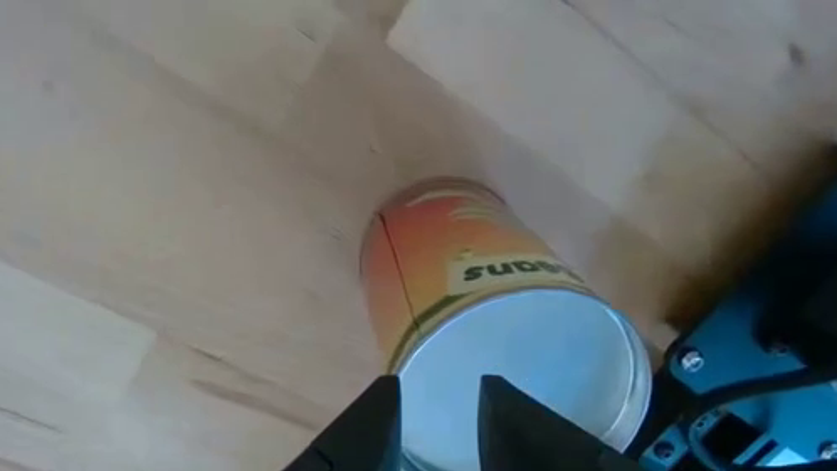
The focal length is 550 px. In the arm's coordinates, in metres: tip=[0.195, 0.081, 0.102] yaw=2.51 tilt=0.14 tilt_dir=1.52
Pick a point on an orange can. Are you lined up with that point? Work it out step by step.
Orange can: pixel (484, 310)
Spot straight below the gripper: (438, 344)
Offset right in the picture ≈ 0.010 m
Offset up in the picture ≈ 0.008 m
Picture right, in the arm's axes = (cos(yaw), sin(yaw)) = (cos(2.51), sin(2.51)) = (-0.807, 0.590)
Picture up, in the arm's axes = (-sin(yaw), cos(yaw)) = (-0.590, -0.807)
Move = offset right × picture right + offset up × picture up = 0.010 × (-0.807, 0.590) + 0.008 × (-0.590, -0.807) = (-0.013, -0.001) m
New position = tip + move = (0.195, 0.081) + (-0.013, -0.001) = (0.182, 0.080) m
Distance to move = √((-0.013)² + (-0.001)²) = 0.013 m
Lined up (within 0.02 m)? 0.013 < 0.02, so yes
